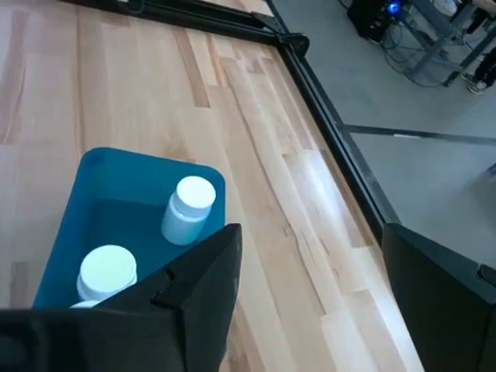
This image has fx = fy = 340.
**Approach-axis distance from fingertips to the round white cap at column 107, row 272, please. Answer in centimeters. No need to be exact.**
10 centimeters

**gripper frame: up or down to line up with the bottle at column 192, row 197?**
Down

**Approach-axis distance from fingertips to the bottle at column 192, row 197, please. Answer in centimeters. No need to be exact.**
18 centimeters

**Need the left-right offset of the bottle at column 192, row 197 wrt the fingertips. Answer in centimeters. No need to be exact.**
10 centimeters left

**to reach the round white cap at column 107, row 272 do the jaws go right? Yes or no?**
No

